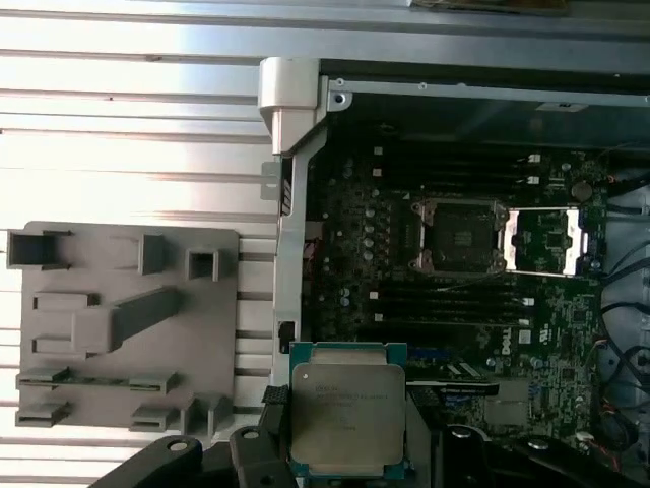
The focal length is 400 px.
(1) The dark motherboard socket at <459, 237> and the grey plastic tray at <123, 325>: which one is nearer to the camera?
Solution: The grey plastic tray is in front.
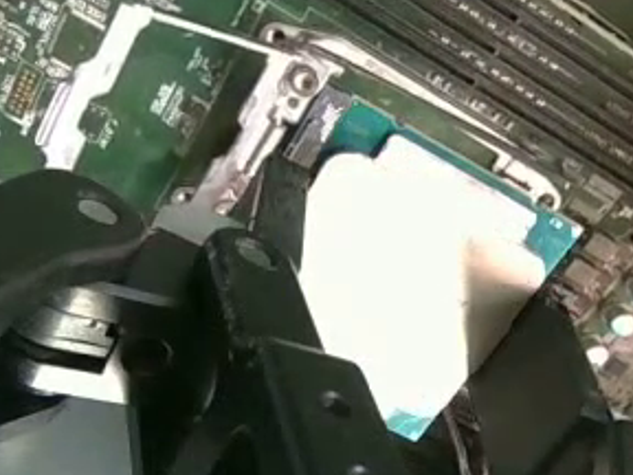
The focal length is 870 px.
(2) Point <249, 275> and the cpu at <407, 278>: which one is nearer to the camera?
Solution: Point <249, 275> is in front.
